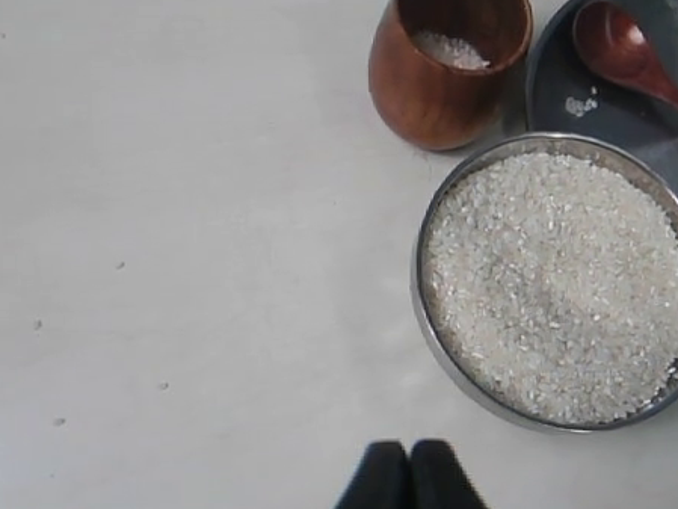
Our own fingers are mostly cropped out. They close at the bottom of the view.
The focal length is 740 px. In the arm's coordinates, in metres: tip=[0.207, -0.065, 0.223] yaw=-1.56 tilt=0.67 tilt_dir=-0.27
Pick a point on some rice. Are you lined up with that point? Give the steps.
Rice: at (554, 269)
Where the gripper would land if it went straight down: (292, 507)
Offset right in the picture ≈ 0.110 m
Offset up in the picture ≈ 0.105 m
Picture right, in the arm's axes = (cos(yaw), sin(yaw)) = (cos(-1.56), sin(-1.56)) = (0.011, -1.000)
Picture up, in the arm's axes = (-sin(yaw), cos(yaw)) = (1.000, 0.011)
Move = offset right × picture right + offset up × picture up = 0.110 × (0.011, -1.000) + 0.105 × (1.000, 0.011) = (0.106, -0.109) m
Goal = tip + move = (0.207, -0.065) + (0.106, -0.109) = (0.313, -0.174) m
Distance to move = √(0.106² + (-0.109)²) = 0.152 m
Lined up (within 0.02 m)? 0.152 ≥ 0.02, so no
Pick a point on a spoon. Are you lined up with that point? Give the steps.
Spoon: at (610, 43)
Where the gripper would land if it went straight down: (292, 507)
Offset right in the picture ≈ 0.169 m
Offset up in the picture ≈ 0.258 m
Picture right, in the arm's axes = (cos(yaw), sin(yaw)) = (cos(-1.56), sin(-1.56)) = (0.011, -1.000)
Picture up, in the arm's axes = (-sin(yaw), cos(yaw)) = (1.000, 0.011)
Move = offset right × picture right + offset up × picture up = 0.169 × (0.011, -1.000) + 0.258 × (1.000, 0.011) = (0.260, -0.166) m
Goal = tip + move = (0.207, -0.065) + (0.260, -0.166) = (0.467, -0.231) m
Distance to move = √(0.260² + (-0.166)²) = 0.308 m
Lined up (within 0.02 m)? 0.308 ≥ 0.02, so no
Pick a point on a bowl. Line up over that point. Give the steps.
Bowl: at (557, 144)
Where the gripper would land if it went straight down: (292, 507)
Offset right in the picture ≈ 0.112 m
Offset up in the picture ≈ 0.165 m
Picture right, in the arm's axes = (cos(yaw), sin(yaw)) = (cos(-1.56), sin(-1.56)) = (0.011, -1.000)
Picture up, in the arm's axes = (-sin(yaw), cos(yaw)) = (1.000, 0.011)
Move = offset right × picture right + offset up × picture up = 0.112 × (0.011, -1.000) + 0.165 × (1.000, 0.011) = (0.166, -0.110) m
Goal = tip + move = (0.207, -0.065) + (0.166, -0.110) = (0.373, -0.175) m
Distance to move = √(0.166² + (-0.110)²) = 0.199 m
Already lined up (within 0.02 m)? 0.199 ≥ 0.02, so no
